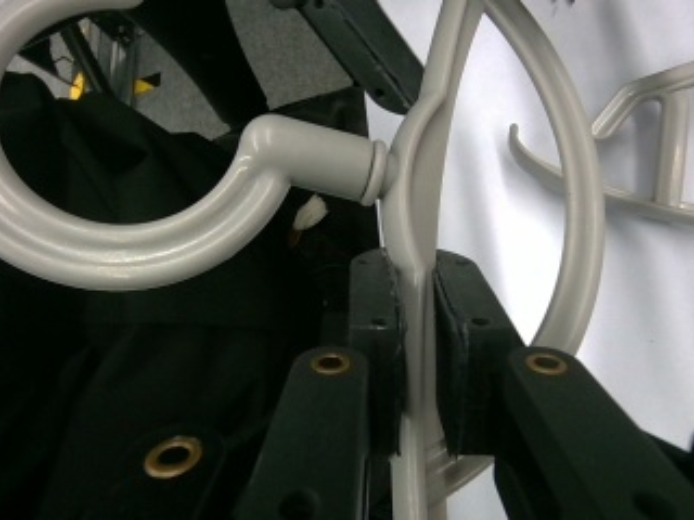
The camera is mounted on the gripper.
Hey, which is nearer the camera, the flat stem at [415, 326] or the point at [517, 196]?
flat stem at [415, 326]
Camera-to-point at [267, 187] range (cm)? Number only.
8.7
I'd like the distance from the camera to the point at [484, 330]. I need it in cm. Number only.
7.5
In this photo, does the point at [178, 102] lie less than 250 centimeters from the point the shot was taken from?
Yes
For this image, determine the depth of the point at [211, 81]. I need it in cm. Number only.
46.4
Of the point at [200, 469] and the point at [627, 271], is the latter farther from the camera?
Yes
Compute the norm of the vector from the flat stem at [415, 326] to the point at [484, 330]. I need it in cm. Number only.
1.7
